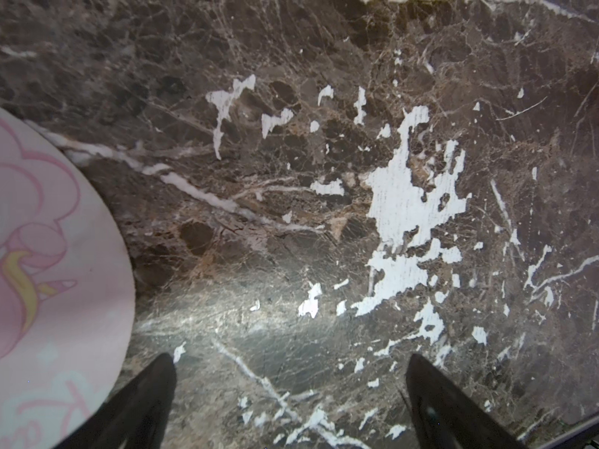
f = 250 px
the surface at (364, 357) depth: 19 centimeters
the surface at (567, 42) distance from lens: 22 centimeters
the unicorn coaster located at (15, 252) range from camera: 10 centimeters
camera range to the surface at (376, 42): 15 centimeters
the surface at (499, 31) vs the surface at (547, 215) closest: the surface at (499, 31)
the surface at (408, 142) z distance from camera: 17 centimeters
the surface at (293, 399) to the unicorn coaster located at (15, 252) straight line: 17 centimeters
